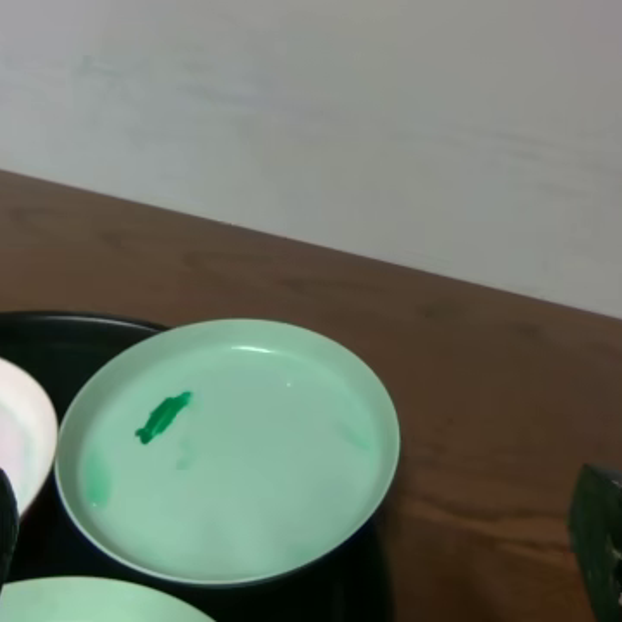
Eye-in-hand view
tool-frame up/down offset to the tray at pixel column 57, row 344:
down: 11.4 cm
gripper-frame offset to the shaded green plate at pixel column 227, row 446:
left: 3.3 cm, down: 13.8 cm, forward: 19.2 cm
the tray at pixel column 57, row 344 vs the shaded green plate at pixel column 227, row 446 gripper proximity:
the shaded green plate
